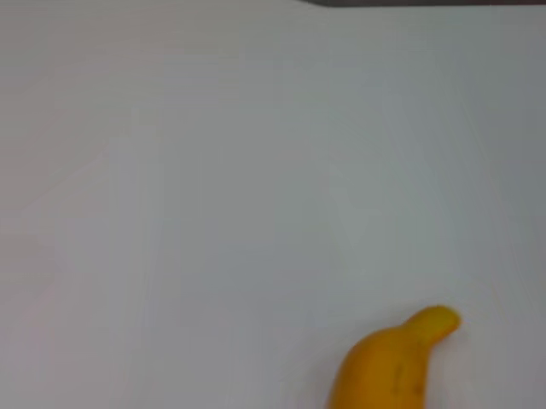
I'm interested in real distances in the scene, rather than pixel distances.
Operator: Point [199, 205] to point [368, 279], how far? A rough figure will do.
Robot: roughly 11 centimeters
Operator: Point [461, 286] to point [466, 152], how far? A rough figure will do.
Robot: roughly 11 centimeters
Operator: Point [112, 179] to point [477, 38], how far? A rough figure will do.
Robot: roughly 32 centimeters
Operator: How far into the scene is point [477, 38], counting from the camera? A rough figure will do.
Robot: Maybe 44 centimeters.
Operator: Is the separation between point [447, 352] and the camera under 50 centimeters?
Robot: yes
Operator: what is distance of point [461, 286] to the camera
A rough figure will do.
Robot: 28 centimeters from the camera.
